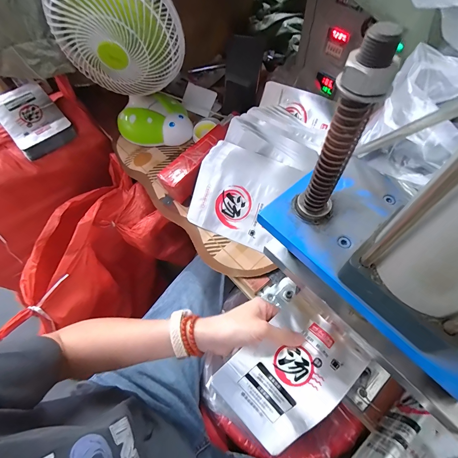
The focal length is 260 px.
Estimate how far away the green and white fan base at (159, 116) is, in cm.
61.0
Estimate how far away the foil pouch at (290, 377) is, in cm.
33.1
